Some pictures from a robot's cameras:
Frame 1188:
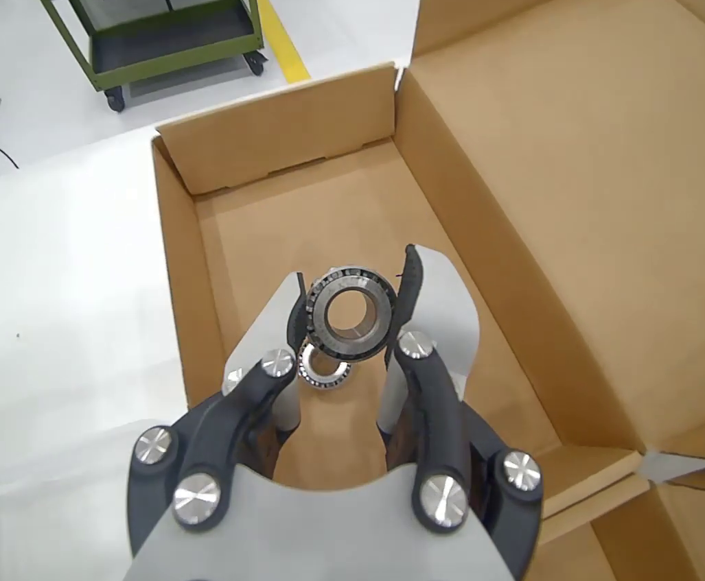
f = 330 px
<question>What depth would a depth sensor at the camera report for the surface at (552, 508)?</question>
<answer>15.0 centimeters</answer>
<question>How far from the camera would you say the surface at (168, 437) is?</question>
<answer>7.1 centimeters</answer>
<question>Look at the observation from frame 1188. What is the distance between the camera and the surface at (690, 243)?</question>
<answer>17.5 centimeters</answer>
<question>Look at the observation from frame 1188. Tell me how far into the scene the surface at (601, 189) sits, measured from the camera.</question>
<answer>19.5 centimeters</answer>
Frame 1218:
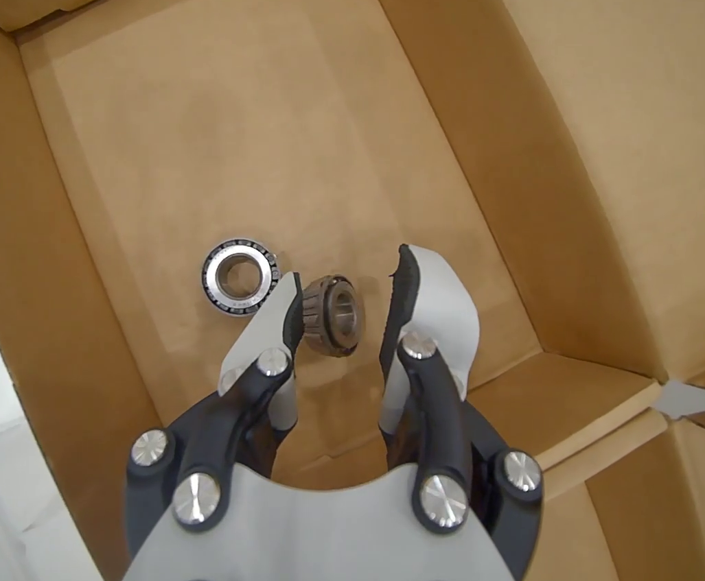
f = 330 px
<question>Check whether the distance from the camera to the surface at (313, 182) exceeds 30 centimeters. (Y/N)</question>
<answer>N</answer>
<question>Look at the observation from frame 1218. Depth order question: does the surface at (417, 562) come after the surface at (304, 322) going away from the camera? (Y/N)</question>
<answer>N</answer>
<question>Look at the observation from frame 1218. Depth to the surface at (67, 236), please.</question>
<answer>14.6 centimeters</answer>
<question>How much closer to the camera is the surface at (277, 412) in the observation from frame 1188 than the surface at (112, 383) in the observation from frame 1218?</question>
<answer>5.3 centimeters</answer>
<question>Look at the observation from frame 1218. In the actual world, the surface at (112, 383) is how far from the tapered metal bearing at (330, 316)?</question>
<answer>10.4 centimeters</answer>
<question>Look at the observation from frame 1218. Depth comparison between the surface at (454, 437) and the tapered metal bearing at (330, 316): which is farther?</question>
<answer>the tapered metal bearing at (330, 316)</answer>
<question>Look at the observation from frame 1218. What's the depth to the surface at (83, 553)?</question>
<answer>16.2 centimeters</answer>
